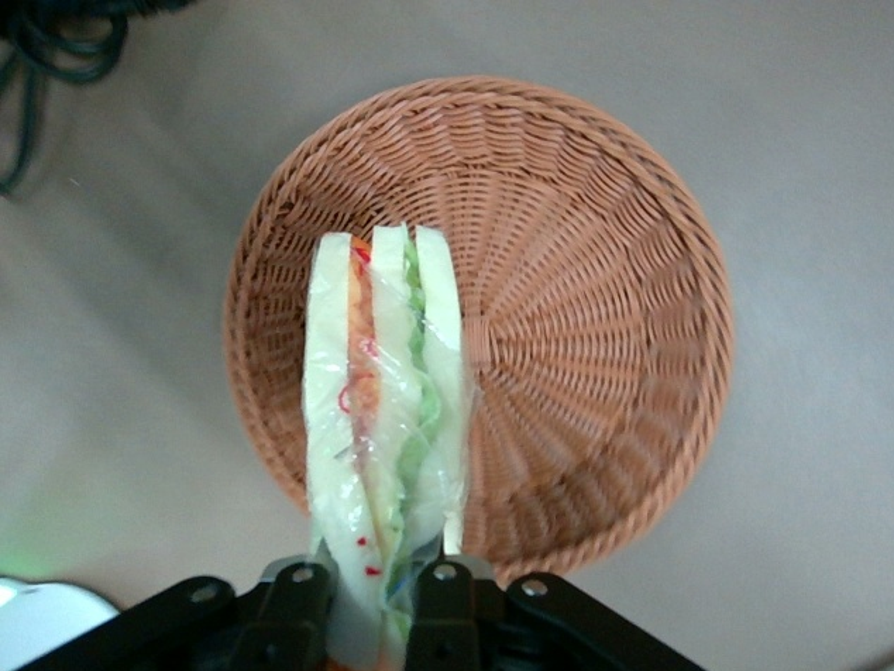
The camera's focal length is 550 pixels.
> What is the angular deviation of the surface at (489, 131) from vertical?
34 deg
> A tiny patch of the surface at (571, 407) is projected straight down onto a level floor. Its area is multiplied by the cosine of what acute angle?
5 deg
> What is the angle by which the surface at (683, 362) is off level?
60 deg
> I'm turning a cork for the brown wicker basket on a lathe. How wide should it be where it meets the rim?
26.5cm
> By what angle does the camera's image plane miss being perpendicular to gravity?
14 deg
